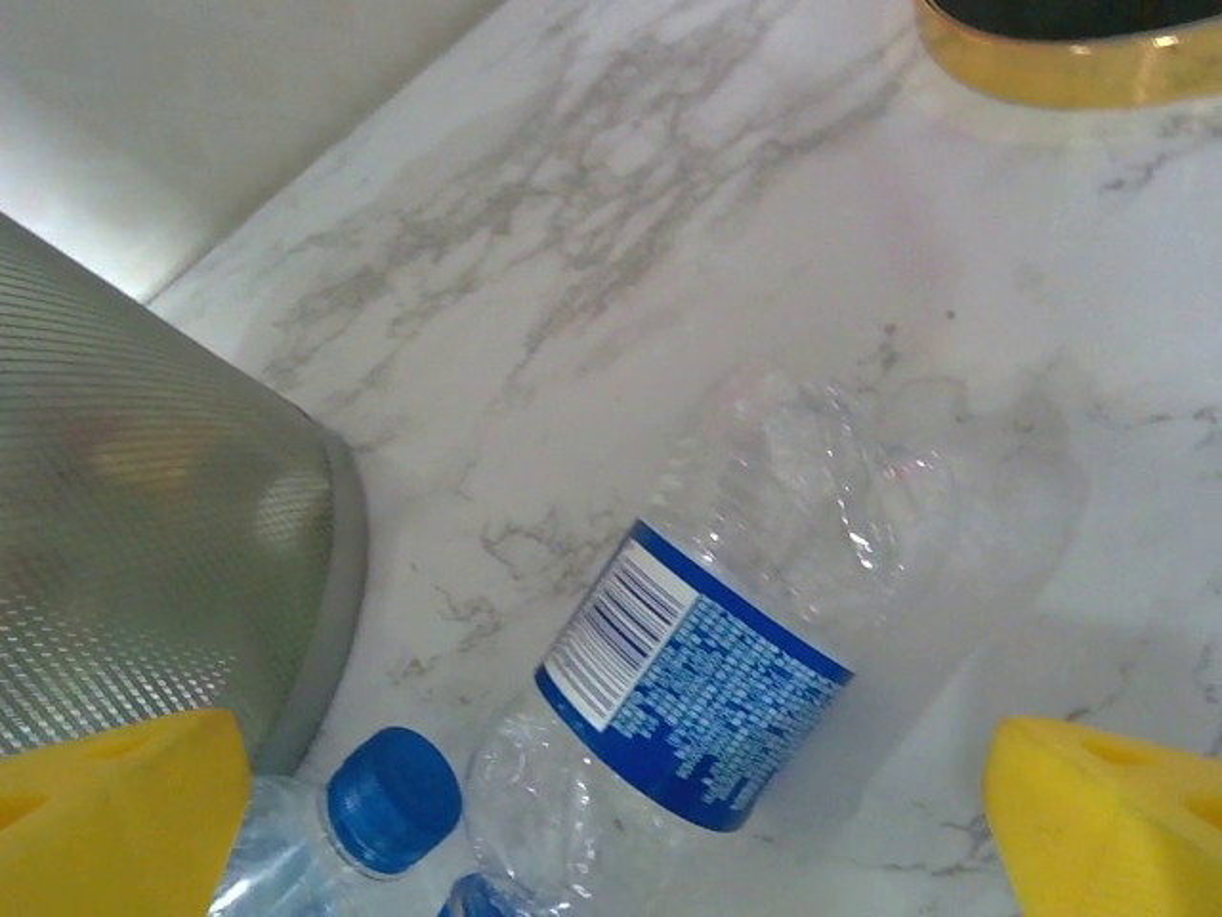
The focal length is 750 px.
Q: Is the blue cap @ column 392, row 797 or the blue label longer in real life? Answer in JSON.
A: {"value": "blue label"}
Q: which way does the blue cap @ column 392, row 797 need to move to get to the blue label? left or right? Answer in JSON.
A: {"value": "right"}
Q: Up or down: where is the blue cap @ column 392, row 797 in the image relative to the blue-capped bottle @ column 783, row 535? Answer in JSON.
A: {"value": "down"}
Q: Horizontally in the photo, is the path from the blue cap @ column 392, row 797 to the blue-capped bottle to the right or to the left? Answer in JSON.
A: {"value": "right"}
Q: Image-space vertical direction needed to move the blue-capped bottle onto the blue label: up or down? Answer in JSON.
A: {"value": "down"}
